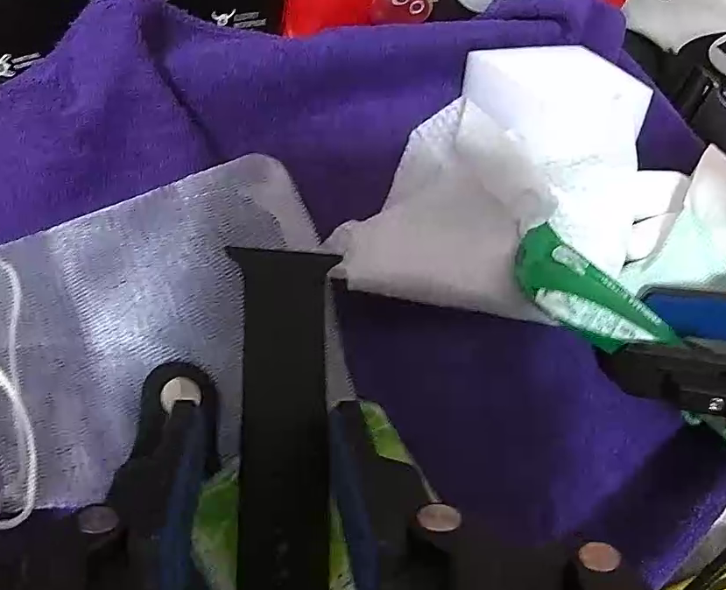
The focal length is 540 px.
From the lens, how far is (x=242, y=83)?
0.551 ft

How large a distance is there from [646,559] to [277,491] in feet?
0.431

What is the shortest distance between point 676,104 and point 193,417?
1.138 ft

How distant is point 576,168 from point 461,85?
0.062 meters

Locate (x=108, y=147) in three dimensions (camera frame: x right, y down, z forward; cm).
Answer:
(-7.4, -4.4, 14.1)

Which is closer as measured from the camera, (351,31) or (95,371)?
(95,371)

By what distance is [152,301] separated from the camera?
0.139 meters

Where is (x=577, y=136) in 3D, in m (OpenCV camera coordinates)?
(0.089, -0.062, 0.199)

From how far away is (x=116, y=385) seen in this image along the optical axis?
0.422 feet

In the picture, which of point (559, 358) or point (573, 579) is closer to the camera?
point (573, 579)

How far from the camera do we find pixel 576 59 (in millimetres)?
226

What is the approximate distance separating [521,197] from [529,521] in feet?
0.355

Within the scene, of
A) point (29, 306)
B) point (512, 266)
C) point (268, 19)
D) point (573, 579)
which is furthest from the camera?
point (268, 19)

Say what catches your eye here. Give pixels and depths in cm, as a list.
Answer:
- black strap [284, 339]: 13.2 cm
- white drawstring pouch [116, 304]: 13.6 cm
- purple towel [319, 111]: 19.2 cm

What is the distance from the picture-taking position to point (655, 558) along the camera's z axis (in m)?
0.149

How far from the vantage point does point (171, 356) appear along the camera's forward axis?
0.136 metres

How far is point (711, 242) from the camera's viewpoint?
191 millimetres

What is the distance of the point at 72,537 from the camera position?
0.067 metres
